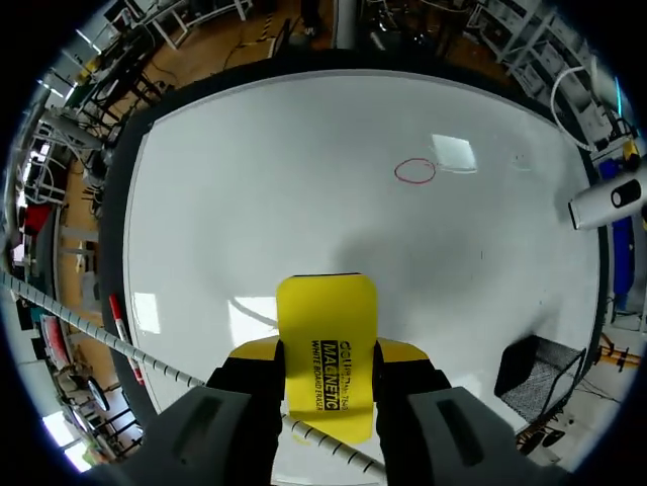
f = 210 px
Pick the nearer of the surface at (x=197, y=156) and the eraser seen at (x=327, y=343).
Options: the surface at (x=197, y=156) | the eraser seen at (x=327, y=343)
the eraser seen at (x=327, y=343)

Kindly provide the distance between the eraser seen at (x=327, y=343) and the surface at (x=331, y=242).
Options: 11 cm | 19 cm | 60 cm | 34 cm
11 cm

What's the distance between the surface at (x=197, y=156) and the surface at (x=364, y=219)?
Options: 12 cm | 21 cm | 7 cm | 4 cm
21 cm

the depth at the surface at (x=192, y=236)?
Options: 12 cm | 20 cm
20 cm

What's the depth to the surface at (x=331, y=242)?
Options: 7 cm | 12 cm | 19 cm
19 cm

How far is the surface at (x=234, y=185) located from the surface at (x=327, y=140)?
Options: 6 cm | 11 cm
11 cm

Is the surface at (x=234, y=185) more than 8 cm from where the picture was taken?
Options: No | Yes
Yes

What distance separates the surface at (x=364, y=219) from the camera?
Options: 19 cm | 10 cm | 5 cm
19 cm

